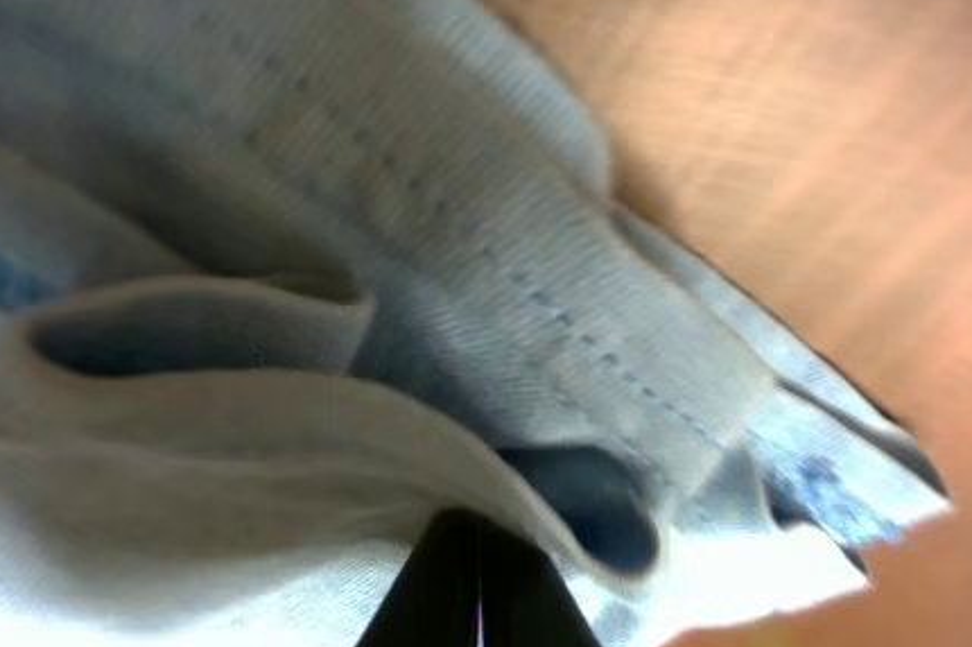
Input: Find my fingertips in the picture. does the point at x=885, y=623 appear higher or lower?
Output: lower
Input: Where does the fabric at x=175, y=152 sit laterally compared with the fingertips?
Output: 0.027m to the left
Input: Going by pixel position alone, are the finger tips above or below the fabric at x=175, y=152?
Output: below
